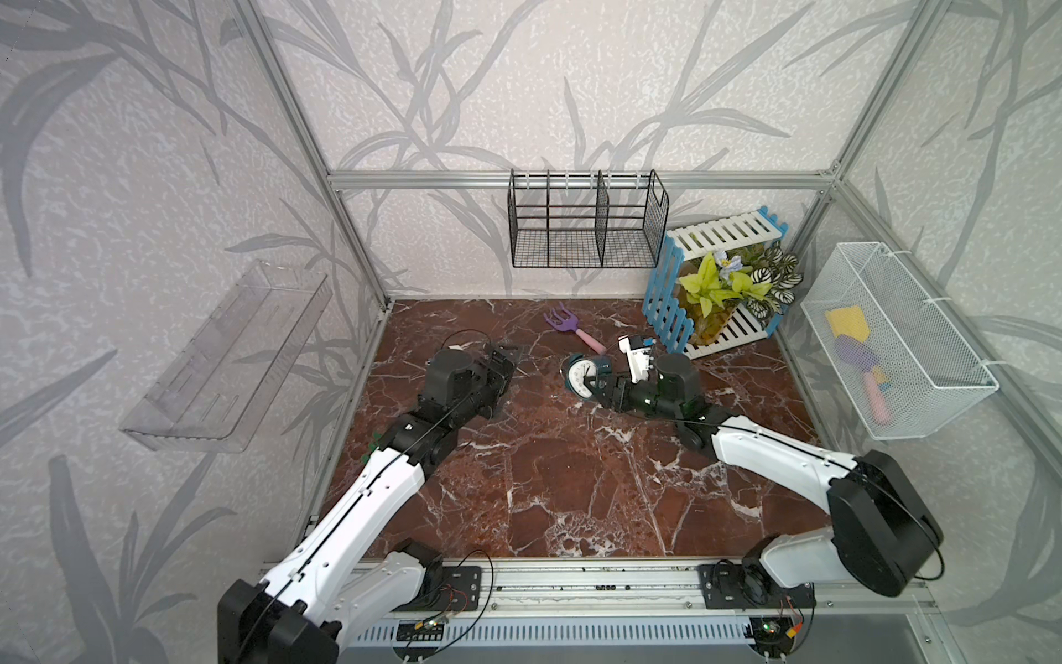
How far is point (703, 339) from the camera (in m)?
1.103
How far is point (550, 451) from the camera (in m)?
0.932
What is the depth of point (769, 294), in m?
0.889
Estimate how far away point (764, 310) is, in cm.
87.6
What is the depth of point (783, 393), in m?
1.027
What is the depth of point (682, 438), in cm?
65.2
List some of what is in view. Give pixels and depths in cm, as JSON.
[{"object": "green potted plant", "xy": [758, 280], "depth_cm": 89.9}, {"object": "blue white slatted crate", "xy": [665, 304], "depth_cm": 103.8}]
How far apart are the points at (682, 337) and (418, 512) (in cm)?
71.8
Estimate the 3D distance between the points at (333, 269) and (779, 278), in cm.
105.4
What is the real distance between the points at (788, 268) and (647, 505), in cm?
61.0
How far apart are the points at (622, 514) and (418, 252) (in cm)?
85.2
